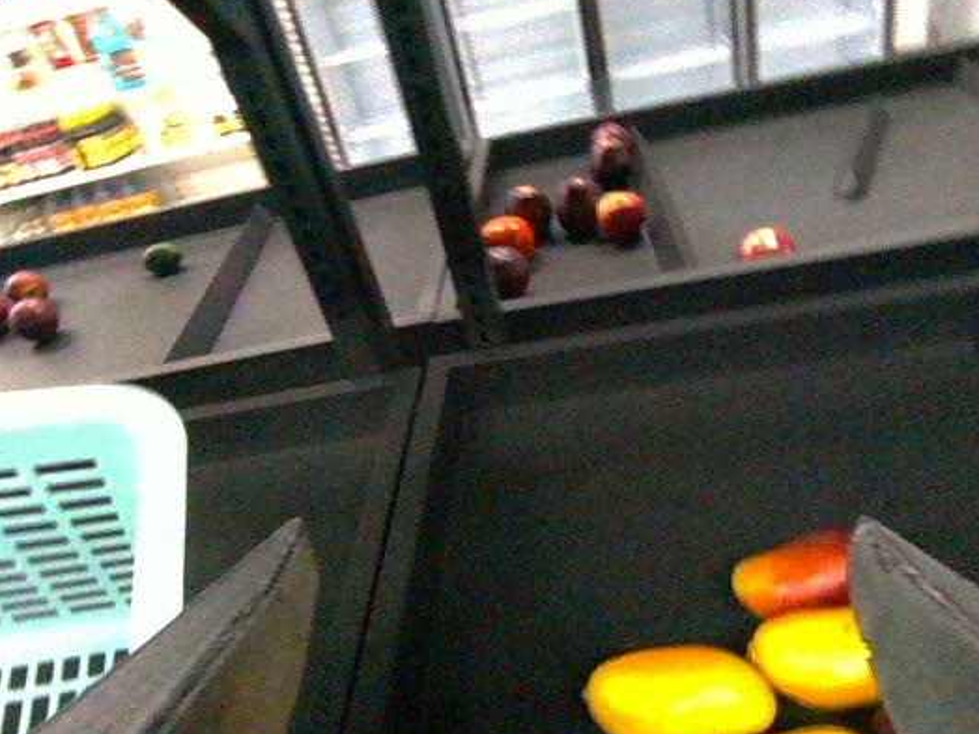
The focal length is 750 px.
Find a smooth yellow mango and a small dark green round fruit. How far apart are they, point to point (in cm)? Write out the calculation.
Smooth yellow mango: pixel (677, 699), depth ≈ 48.0 cm
Small dark green round fruit: pixel (161, 260), depth ≈ 146.3 cm
Offset across the image ≈ 90.1 cm
Depth offset = 146.3 - 48.0 = 98.3 cm
Distance = √(offset across the image² + depth offset²) = √(90.1² + 98.3²) = 133.3 cm
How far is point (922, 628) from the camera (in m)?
0.080
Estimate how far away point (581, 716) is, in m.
0.521
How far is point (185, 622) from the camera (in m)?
0.074
